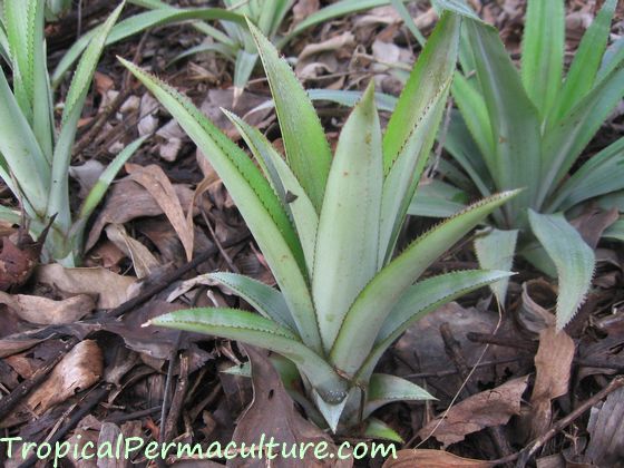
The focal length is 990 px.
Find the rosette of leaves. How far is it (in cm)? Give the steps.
Position in the image: (333, 234)
Edge pixels: (276, 50), (333, 428)
Apparent span = sqrt((333 - 276)**2 + (428 - 50)**2) = 382 px
True span ~ 34.1 cm
Distance = focal length * true span / apparent span = 990 * 34.1 / 382 = 88.4 cm
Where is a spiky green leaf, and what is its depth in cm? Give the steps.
Position in the image: (295, 123)
Edge pixels: (249, 22), (320, 207)
Apparent span = sqrt((320 - 249)**2 + (207 - 22)**2) = 198 px
True span ~ 17.9 cm
Distance = focal length * true span / apparent span = 990 * 17.9 / 198 = 89.5 cm
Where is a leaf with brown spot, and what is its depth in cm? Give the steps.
Position in the image: (549, 377)
Edge pixels: (537, 436), (559, 331)
Apparent span = sqrt((559 - 537)**2 + (436 - 331)**2) = 107 px
True span ~ 11.1 cm
Distance = focal length * true span / apparent span = 990 * 11.1 / 107 = 102.7 cm
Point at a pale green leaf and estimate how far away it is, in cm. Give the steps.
Position in the image: (247, 202)
Edge pixels: (120, 59), (319, 349)
Apparent span = sqrt((319 - 120)**2 + (349 - 59)**2) = 352 px
True span ~ 30.7 cm
Distance = focal length * true span / apparent span = 990 * 30.7 / 352 = 86.3 cm
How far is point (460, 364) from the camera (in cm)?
103.6
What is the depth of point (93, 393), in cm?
103.8
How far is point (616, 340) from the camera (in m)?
1.065
